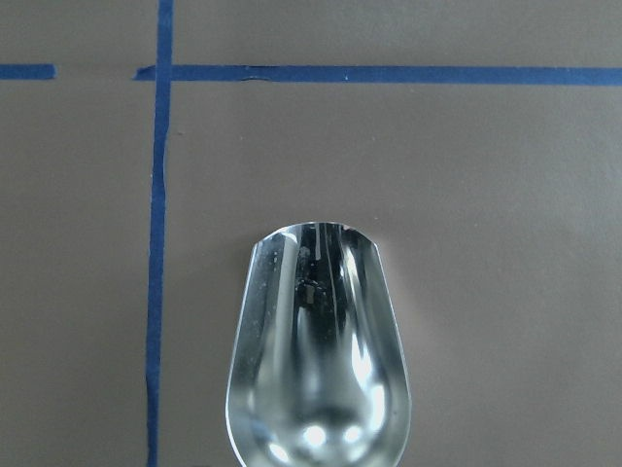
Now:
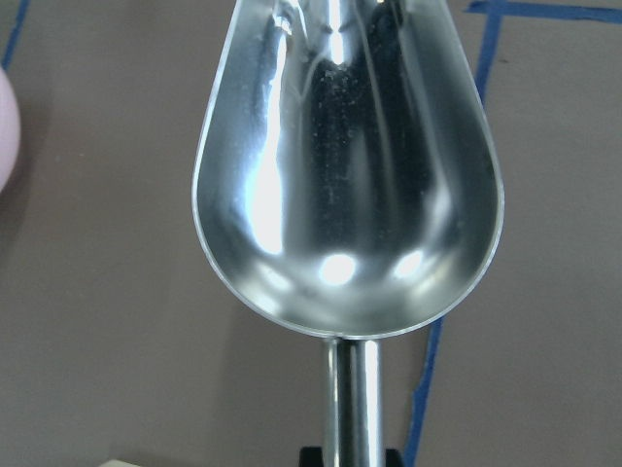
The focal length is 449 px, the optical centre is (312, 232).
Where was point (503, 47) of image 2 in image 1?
[177, 117]
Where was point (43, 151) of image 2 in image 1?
out of view
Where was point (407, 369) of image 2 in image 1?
[137, 459]
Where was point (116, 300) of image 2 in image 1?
out of view
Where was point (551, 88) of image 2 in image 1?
[227, 159]
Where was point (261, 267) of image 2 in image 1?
moved
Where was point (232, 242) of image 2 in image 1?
moved
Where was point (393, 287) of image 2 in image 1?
moved
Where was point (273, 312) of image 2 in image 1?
moved
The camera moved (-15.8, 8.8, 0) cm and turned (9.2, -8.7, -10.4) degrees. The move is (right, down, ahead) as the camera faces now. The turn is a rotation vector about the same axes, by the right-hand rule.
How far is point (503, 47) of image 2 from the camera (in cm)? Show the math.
Match in image 1: (177, 117)
Lens distortion: small
Corrected for the turn = (177, 117) rotated by (-9.2, 8.7, 10.4) degrees = (266, 178)
Parallax in x = 266 - 503 = -237 px
Pixels from centre = 266 - 312 = -46 px
Depth = (focal length * move right - pixels from centre * move ahead) / parallax = (449 * (-15.8) - (-46) * 0) / (-237) = (-7094.2 - 0) / (-237) = -7094.2 / (-237) = 29.9 cm
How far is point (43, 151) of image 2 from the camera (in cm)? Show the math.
Match in image 1: out of view, so can't triangulate
Depth by eye ~ 37.0 cm
